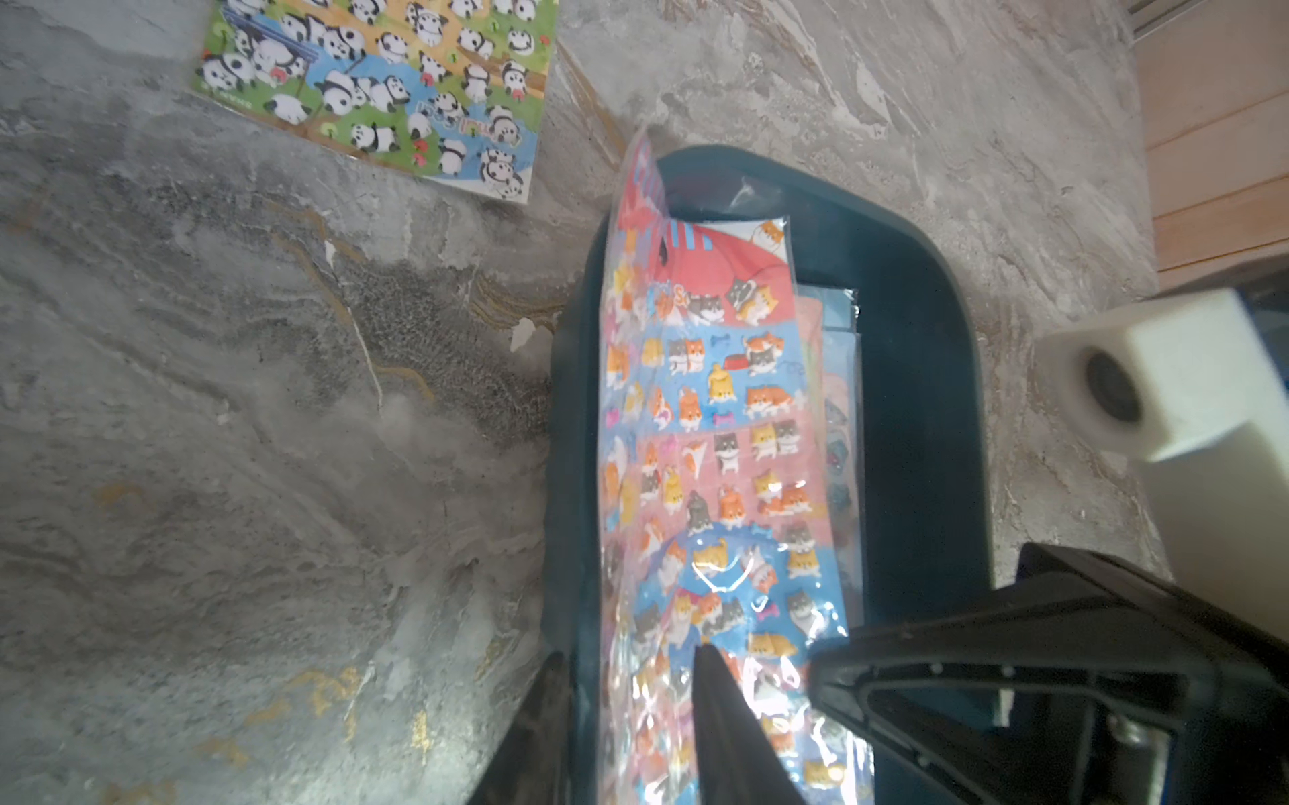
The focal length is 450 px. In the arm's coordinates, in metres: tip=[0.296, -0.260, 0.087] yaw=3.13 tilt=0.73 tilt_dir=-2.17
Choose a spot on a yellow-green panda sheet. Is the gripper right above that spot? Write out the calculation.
Yellow-green panda sheet: pixel (390, 84)
Spot straight below the gripper: (543, 590)
Error right in the picture ≈ -0.056 m
Error up in the picture ≈ 0.158 m
Picture right, in the arm's axes = (cos(yaw), sin(yaw)) = (cos(3.13), sin(3.13)) = (-1.000, 0.012)
Picture up, in the arm's axes = (-sin(yaw), cos(yaw)) = (-0.012, -1.000)
Move = error right × picture right + error up × picture up = -0.056 × (-1.000, 0.012) + 0.158 × (-0.012, -1.000) = (0.054, -0.159) m
Goal = tip + move = (0.296, -0.260) + (0.054, -0.159) = (0.350, -0.419) m
Length of the move = √(0.054² + (-0.159)²) = 0.168 m
Lined up (within 0.02 m)? 0.168 ≥ 0.02, so no
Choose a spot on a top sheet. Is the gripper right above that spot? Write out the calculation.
Top sheet: pixel (726, 432)
Spot straight below the gripper: (543, 590)
Error right in the picture ≈ 0.048 m
Error up in the picture ≈ 0.050 m
Picture right, in the arm's axes = (cos(yaw), sin(yaw)) = (cos(3.13), sin(3.13)) = (-1.000, 0.012)
Picture up, in the arm's axes = (-sin(yaw), cos(yaw)) = (-0.012, -1.000)
Move = error right × picture right + error up × picture up = 0.048 × (-1.000, 0.012) + 0.050 × (-0.012, -1.000) = (-0.049, -0.049) m
Goal = tip + move = (0.296, -0.260) + (-0.049, -0.049) = (0.247, -0.309) m
Length of the move = √((-0.049)² + (-0.049)²) = 0.069 m
Lined up (within 0.02 m)? 0.069 ≥ 0.02, so no
